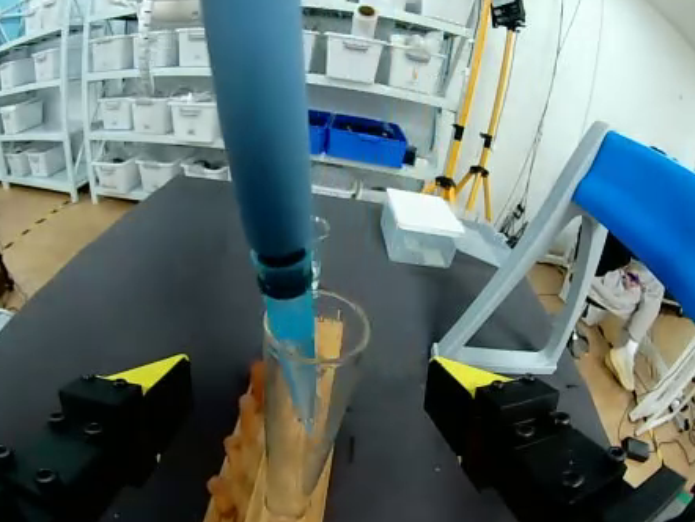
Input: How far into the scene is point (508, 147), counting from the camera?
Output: Point (508, 147) sits about 2130 mm away.
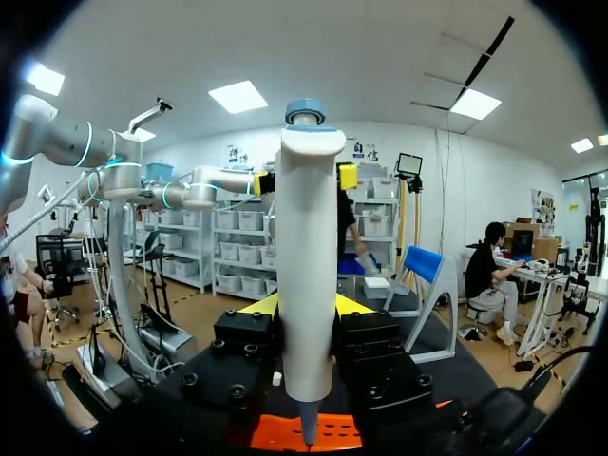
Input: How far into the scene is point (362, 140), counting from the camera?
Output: Point (362, 140) sits about 2667 mm away.
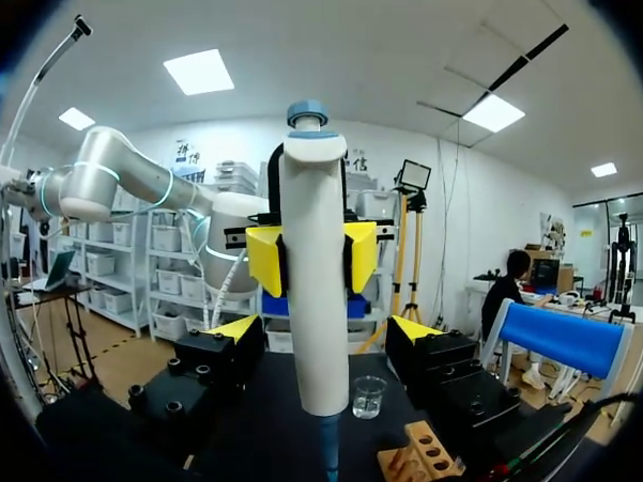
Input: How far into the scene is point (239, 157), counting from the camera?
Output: Point (239, 157) sits about 2348 mm away.
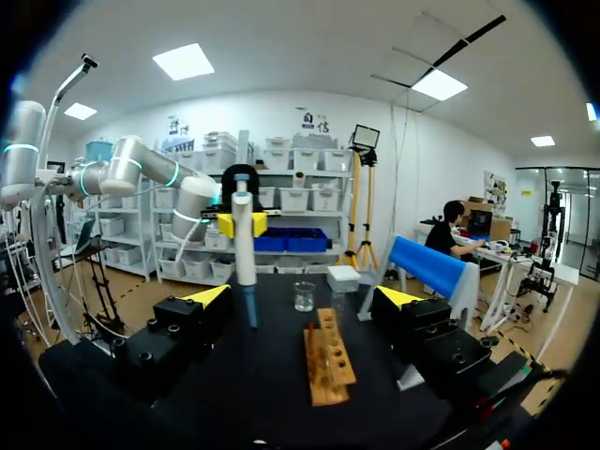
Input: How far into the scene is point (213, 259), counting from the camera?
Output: Point (213, 259) sits about 2229 mm away.
